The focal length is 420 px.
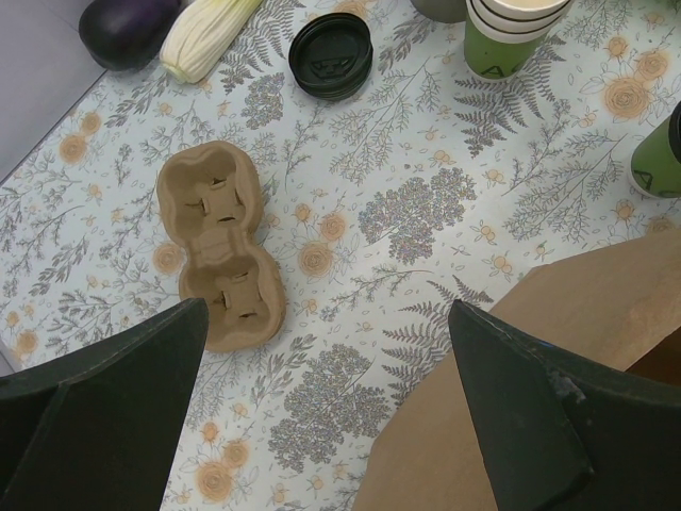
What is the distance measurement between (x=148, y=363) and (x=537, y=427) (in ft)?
0.299

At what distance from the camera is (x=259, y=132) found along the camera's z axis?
1.627ft

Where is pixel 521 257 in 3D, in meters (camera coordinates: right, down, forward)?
(0.199, -0.002, 0.435)

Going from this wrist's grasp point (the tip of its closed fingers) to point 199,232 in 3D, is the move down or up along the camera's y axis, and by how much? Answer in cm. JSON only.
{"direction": "up", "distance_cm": 4.7}

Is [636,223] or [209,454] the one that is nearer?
[636,223]

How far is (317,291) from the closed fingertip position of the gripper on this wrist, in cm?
32.1

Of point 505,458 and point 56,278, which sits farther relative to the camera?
point 56,278

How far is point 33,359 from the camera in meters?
0.528

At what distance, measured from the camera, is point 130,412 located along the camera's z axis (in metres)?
0.094

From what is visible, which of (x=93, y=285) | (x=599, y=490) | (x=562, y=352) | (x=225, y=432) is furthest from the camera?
(x=93, y=285)

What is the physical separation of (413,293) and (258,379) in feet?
0.657

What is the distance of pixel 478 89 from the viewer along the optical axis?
1.492 ft

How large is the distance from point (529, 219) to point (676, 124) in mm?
143

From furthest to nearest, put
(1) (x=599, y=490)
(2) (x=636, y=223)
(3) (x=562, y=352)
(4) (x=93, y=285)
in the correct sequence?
1. (4) (x=93, y=285)
2. (2) (x=636, y=223)
3. (3) (x=562, y=352)
4. (1) (x=599, y=490)

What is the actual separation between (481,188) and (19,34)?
53.3 cm

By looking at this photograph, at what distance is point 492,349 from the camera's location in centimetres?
11.2

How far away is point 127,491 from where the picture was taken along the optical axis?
0.093 metres

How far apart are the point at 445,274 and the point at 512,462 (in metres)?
0.357

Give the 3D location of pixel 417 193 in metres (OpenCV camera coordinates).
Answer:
(0.094, -0.073, 0.458)

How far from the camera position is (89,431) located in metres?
0.079

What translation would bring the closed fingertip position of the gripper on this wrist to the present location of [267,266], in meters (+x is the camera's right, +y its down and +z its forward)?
(-0.063, -0.011, 0.266)

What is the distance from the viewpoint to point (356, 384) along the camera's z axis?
1.493ft

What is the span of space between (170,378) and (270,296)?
0.297 meters

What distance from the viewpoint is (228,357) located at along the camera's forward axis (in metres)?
0.483

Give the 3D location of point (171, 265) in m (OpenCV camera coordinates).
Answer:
(-0.194, 0.007, 0.503)

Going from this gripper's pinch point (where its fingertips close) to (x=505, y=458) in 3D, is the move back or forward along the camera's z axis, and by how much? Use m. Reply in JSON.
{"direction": "back", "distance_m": 0.046}

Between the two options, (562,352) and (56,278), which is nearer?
(562,352)
